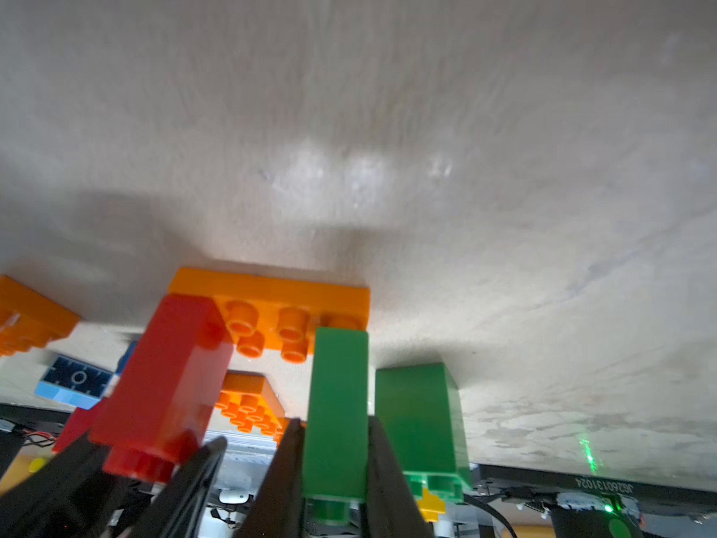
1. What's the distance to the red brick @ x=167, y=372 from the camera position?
8 centimeters.
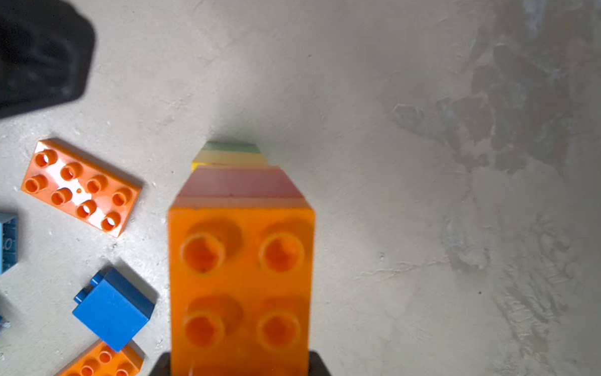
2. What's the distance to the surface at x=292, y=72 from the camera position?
21 centimeters.
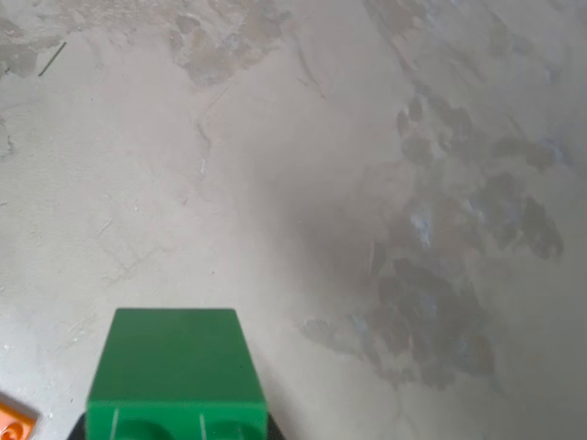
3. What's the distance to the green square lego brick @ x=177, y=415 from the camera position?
8 centimeters.
